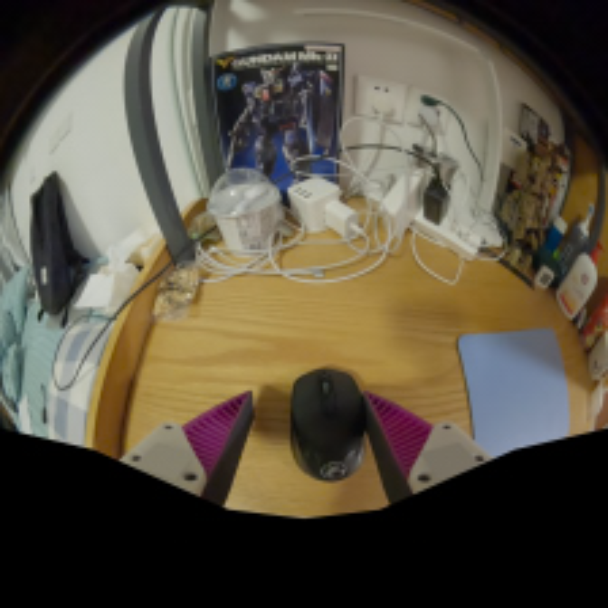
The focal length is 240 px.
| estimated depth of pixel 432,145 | 321 mm |
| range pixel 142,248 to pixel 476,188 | 748 mm |
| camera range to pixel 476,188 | 370 mm |
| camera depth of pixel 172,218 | 252 mm |
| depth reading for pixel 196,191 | 413 mm |
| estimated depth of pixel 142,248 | 421 mm |
